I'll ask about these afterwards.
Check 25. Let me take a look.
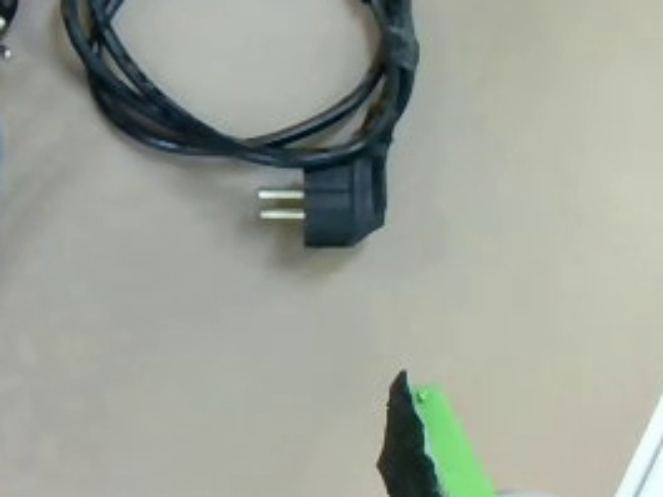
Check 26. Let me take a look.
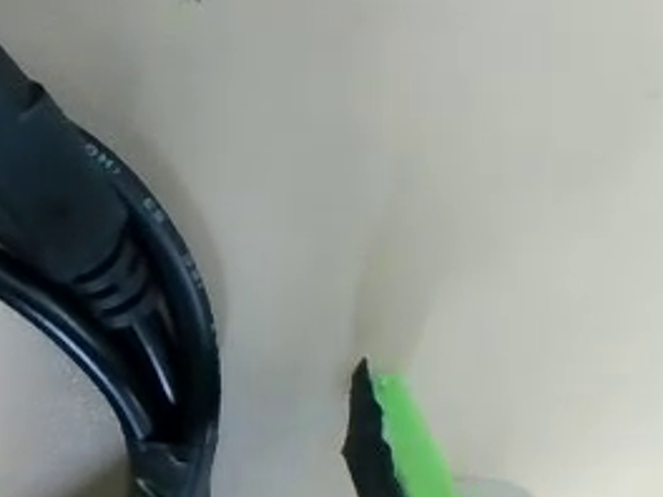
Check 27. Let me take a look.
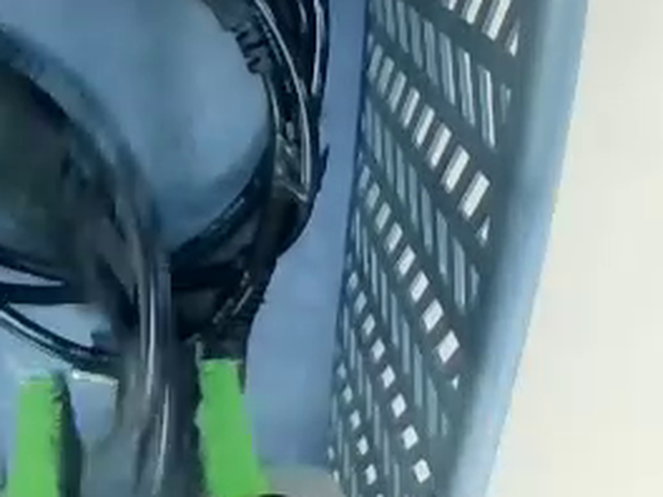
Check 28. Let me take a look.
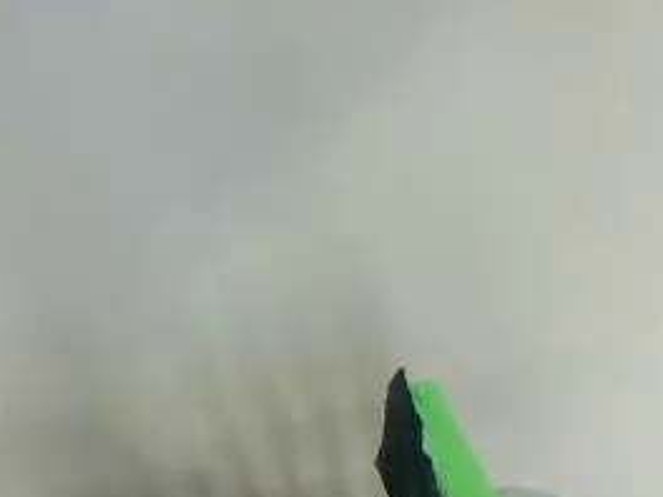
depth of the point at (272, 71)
around 26.9 cm
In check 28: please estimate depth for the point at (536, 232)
around 30.1 cm
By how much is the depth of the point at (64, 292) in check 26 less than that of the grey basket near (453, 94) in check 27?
5.7 cm
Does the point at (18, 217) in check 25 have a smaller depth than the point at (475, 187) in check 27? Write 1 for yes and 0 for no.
0
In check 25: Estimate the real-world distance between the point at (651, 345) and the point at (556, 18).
around 16.8 cm
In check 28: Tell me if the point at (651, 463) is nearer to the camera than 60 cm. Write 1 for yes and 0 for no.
1
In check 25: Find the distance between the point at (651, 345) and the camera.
around 43.3 cm
